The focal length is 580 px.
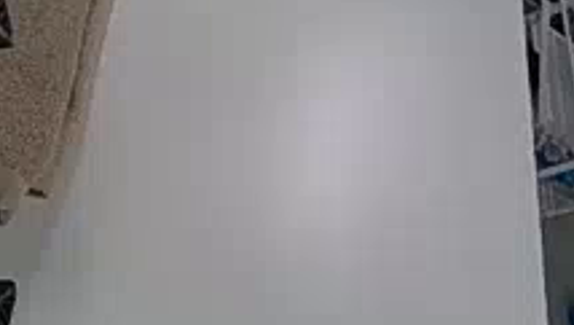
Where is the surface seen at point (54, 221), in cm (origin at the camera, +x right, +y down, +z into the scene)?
(-10.5, 2.7, 25.4)

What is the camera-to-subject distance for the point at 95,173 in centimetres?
27.3

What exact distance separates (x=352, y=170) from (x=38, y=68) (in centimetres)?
20.1

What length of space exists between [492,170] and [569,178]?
127.7 cm

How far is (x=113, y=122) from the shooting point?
0.286 metres

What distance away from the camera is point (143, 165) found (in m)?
0.289

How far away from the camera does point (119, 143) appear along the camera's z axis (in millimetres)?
284

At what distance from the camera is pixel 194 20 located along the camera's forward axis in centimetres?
33.8

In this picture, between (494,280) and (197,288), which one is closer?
(197,288)

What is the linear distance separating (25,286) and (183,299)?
0.246 feet

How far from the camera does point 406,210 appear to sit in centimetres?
39.3

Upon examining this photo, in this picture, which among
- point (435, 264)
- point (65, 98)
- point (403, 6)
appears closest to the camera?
point (65, 98)

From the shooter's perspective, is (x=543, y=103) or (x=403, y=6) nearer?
(x=403, y=6)

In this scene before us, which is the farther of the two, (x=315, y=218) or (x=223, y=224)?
(x=315, y=218)

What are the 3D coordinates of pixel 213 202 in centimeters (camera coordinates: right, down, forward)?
(-4.0, 2.1, 30.7)

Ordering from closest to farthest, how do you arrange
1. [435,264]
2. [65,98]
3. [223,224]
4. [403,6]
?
[65,98] < [223,224] < [435,264] < [403,6]

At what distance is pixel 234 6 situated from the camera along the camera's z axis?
359 millimetres

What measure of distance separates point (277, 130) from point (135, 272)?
0.410 ft

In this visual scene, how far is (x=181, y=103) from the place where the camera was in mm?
314

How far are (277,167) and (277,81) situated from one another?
0.057 meters

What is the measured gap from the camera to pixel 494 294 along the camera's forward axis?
42.0cm

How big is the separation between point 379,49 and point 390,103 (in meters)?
0.042

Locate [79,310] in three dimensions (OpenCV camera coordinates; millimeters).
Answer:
(-92, 65, 249)
